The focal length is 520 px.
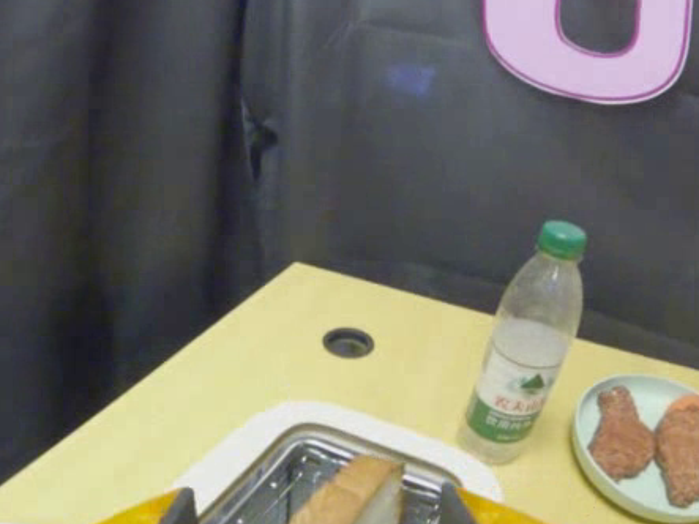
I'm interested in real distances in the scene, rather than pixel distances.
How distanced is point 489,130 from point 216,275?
0.489 meters

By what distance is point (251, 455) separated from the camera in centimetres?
21.0

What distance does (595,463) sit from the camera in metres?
0.388

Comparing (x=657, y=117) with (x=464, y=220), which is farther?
(x=464, y=220)

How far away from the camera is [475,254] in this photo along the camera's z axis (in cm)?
76.2

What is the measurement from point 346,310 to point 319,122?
0.329 m

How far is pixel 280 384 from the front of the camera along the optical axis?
1.639 ft

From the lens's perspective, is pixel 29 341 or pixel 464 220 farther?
pixel 464 220

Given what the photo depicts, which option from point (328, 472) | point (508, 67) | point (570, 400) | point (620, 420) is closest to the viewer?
point (328, 472)

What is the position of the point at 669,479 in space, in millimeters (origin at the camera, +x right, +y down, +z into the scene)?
(299, 222, 370)

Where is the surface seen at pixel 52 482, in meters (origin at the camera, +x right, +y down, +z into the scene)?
(-0.241, 0.202, 0.334)

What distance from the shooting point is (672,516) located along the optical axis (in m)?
0.318

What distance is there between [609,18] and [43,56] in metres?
0.711

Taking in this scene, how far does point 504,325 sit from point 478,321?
30.0 cm

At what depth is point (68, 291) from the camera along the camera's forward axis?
604 mm

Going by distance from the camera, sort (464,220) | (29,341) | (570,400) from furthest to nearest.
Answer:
(464,220), (29,341), (570,400)

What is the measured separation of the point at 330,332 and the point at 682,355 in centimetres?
54.4

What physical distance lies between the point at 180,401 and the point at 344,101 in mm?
552

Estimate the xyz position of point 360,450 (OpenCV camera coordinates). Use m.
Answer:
(0.006, 0.098, 0.221)

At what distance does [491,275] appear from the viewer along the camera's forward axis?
76.2 centimetres

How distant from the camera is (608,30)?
1.861 feet

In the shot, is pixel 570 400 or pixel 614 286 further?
pixel 614 286

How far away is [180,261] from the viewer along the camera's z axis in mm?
735
